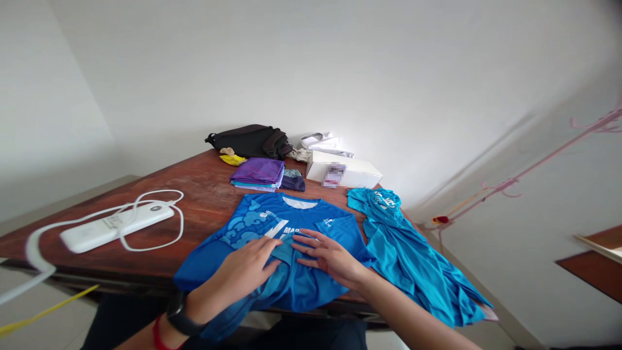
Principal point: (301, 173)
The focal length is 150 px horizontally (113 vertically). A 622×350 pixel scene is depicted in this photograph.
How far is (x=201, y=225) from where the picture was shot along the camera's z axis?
0.381 metres

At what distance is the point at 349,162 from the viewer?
0.747 meters

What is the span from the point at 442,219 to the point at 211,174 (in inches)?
72.79

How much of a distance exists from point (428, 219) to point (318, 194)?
157.7 centimetres

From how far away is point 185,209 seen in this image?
1.378 ft

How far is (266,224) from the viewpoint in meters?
0.421

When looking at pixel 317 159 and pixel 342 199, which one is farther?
pixel 317 159

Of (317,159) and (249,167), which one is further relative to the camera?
(317,159)

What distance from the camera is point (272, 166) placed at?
0.669 m

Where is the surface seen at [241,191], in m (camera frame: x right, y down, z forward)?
(-0.216, 0.088, 0.541)

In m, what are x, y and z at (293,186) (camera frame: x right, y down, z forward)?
(-0.033, 0.073, 0.600)

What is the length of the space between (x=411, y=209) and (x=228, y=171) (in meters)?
1.801

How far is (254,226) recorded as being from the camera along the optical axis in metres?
0.406

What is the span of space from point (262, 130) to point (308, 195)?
0.675m

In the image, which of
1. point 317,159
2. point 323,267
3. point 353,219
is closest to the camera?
point 323,267

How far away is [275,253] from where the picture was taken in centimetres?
33.5

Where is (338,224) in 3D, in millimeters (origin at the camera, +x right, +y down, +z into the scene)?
(119, 219, 479)

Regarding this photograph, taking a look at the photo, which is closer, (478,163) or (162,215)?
(162,215)

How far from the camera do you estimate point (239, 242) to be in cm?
35.4

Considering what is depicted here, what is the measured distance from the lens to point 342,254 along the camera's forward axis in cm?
28.5

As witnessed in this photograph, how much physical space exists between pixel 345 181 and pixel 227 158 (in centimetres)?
56.1

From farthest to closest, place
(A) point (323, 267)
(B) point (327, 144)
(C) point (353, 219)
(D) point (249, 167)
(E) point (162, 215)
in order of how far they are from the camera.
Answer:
(B) point (327, 144), (D) point (249, 167), (C) point (353, 219), (E) point (162, 215), (A) point (323, 267)

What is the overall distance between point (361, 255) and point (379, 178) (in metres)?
0.459
